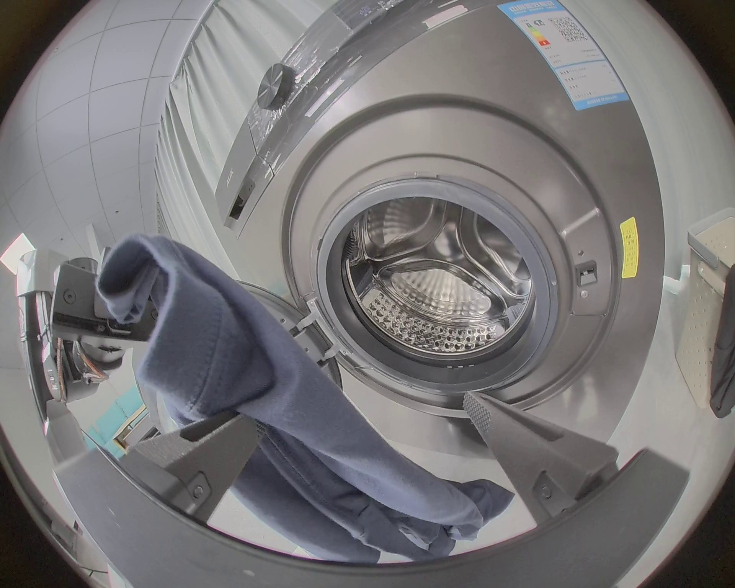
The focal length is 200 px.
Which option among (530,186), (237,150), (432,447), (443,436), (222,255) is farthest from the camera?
(222,255)

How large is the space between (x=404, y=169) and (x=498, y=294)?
434 millimetres

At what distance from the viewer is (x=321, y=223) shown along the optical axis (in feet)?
0.830

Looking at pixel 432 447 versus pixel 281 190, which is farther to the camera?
pixel 432 447

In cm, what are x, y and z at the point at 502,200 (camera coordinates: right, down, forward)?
(11.4, -7.9, 13.9)

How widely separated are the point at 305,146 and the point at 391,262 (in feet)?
1.383

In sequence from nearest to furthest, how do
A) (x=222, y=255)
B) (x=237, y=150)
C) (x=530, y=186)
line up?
(x=530, y=186) → (x=237, y=150) → (x=222, y=255)

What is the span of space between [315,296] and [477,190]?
293 mm

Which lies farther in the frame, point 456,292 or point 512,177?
point 456,292

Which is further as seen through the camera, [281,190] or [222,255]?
[222,255]

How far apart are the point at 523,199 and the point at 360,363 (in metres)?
0.368

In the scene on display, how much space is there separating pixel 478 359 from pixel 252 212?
1.512 ft

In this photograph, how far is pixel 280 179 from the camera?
9.10 inches

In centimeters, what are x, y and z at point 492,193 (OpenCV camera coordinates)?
(10.6, -8.5, 14.1)

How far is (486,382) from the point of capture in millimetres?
245

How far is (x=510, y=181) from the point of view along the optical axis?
132mm

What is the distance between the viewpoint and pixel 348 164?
0.192 m

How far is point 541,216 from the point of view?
130 mm

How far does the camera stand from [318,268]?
0.290 metres

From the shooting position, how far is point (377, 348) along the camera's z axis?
37.1 cm

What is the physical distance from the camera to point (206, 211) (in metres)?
1.110

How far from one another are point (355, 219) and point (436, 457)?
0.610m

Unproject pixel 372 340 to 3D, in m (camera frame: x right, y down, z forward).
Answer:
(0.009, 0.091, 0.377)
